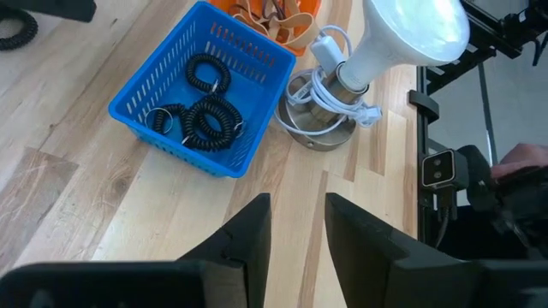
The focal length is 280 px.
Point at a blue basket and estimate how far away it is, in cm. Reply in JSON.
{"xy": [208, 32], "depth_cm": 29.3}
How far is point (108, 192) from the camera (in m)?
0.234
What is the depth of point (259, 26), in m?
0.322
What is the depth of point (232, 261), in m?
0.057
